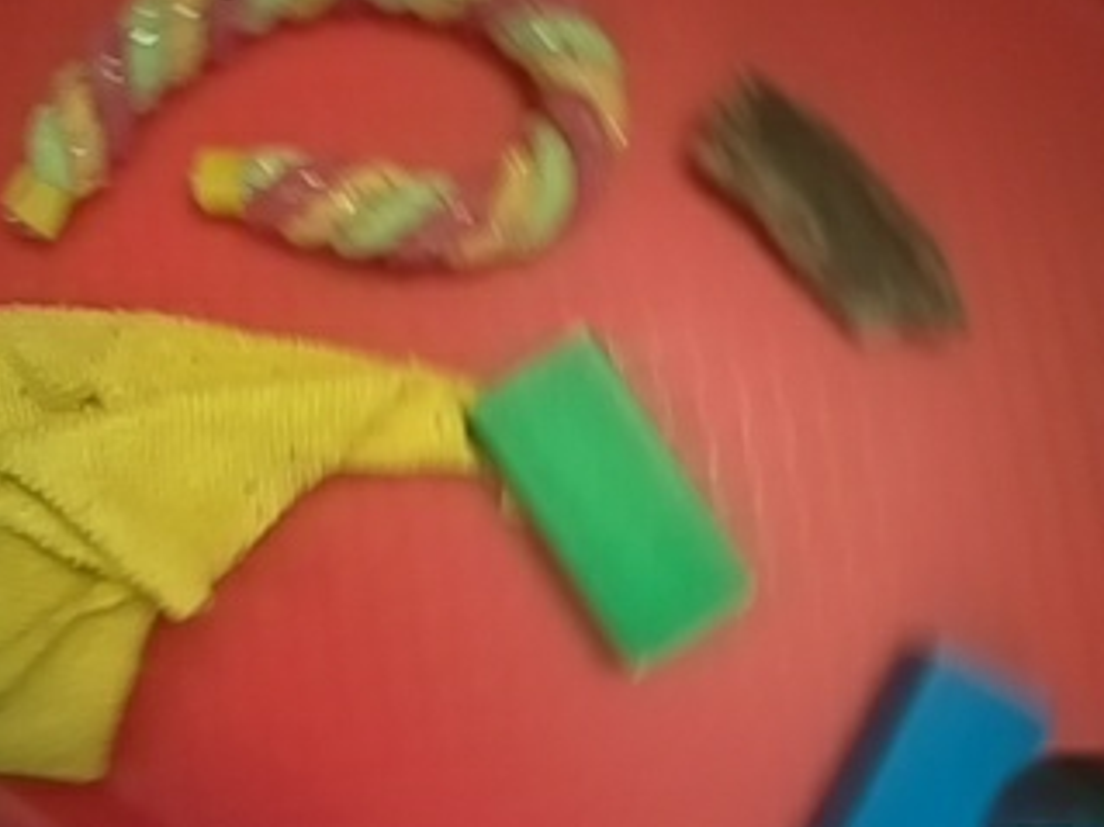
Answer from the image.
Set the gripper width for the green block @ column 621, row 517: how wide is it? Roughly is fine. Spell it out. three centimetres
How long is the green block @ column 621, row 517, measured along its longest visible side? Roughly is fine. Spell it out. six centimetres
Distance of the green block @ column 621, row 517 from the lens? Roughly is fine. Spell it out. twenty-one centimetres
